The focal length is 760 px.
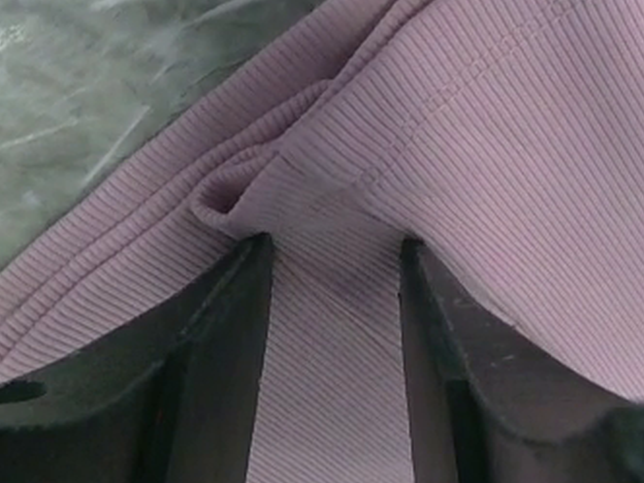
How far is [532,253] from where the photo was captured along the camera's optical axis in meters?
0.163

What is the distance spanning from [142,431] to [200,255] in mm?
78

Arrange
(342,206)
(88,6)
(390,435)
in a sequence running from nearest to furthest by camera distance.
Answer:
(88,6) < (342,206) < (390,435)

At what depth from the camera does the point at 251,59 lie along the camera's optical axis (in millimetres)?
134

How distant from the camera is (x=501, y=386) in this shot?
79 millimetres

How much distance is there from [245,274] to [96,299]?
4.0 cm

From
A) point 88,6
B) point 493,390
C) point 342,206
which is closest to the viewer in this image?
point 493,390

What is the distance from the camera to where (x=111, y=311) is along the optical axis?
0.151 metres

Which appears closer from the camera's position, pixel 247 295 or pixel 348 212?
pixel 247 295

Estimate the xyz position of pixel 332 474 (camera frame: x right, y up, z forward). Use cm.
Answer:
(0.3, -5.6, 18.9)

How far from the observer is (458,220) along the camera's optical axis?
0.155 meters

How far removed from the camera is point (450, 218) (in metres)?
0.155

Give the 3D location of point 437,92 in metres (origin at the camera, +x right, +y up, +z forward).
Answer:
(0.022, 0.028, 0.139)

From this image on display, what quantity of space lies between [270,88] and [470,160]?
0.138 feet

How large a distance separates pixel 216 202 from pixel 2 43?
0.045 meters

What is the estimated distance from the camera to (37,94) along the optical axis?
0.131 meters

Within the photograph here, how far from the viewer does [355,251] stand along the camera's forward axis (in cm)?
15.5

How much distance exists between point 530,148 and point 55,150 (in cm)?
9.0

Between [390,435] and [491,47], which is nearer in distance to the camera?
[491,47]

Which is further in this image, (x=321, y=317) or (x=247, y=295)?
(x=321, y=317)

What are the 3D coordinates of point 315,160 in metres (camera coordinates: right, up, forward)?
(-0.001, 0.015, 0.140)

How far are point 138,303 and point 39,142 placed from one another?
1.44 inches

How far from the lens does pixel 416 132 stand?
0.465ft
